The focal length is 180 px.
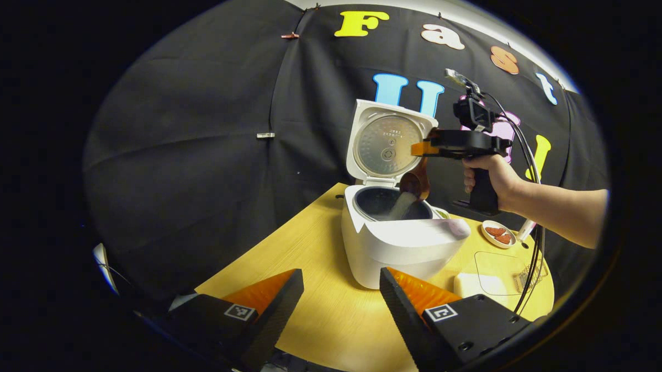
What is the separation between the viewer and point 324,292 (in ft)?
1.027

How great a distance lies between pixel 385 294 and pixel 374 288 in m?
0.242

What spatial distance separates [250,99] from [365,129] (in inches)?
23.41

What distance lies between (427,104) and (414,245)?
72.0 centimetres

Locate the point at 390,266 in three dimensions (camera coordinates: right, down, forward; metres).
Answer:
(0.100, 0.155, 0.261)

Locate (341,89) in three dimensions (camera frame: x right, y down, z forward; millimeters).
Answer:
(44, -532, 734)

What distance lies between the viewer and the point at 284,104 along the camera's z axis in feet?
2.625

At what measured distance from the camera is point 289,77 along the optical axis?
0.743 m

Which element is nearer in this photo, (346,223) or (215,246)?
(346,223)

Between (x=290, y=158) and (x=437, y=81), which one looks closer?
(x=437, y=81)

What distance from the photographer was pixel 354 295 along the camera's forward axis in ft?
1.014

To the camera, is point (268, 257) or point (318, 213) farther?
point (318, 213)

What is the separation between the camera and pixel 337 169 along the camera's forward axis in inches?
35.59

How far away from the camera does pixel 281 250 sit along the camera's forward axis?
426mm

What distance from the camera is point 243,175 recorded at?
78.8 centimetres

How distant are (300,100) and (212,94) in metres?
0.441

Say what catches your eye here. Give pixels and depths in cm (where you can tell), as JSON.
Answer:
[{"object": "dark wooden spoon", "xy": [414, 184]}, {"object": "white block", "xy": [474, 282], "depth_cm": 26.3}, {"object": "white rice cooker", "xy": [396, 249], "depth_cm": 24.2}, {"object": "small bottle", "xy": [525, 229]}, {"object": "small wire rack", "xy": [521, 281]}, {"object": "wooden table", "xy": [316, 320], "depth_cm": 23.9}]

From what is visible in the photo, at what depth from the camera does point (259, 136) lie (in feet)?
2.573
